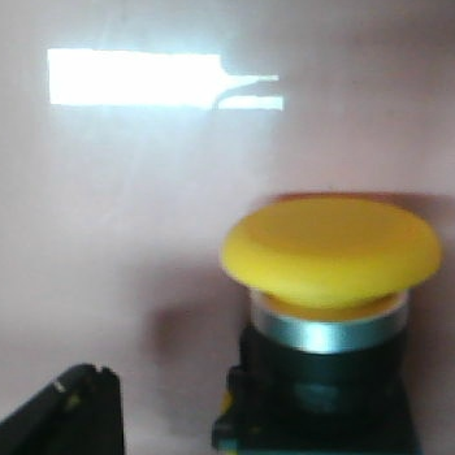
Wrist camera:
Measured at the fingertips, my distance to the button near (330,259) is 3.1 centimeters.
